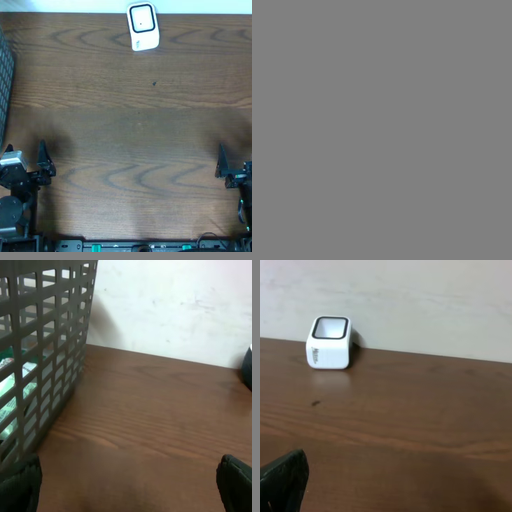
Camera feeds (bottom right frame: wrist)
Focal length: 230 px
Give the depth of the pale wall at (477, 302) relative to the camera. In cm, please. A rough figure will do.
roughly 49 centimeters
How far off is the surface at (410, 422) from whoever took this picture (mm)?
roughly 369 millimeters
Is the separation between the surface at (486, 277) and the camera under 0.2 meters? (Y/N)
N
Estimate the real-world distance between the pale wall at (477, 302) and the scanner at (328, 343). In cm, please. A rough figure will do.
roughly 34 centimeters
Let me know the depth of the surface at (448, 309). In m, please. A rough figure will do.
roughly 0.52 meters
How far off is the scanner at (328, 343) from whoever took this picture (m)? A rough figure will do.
roughly 0.49 meters
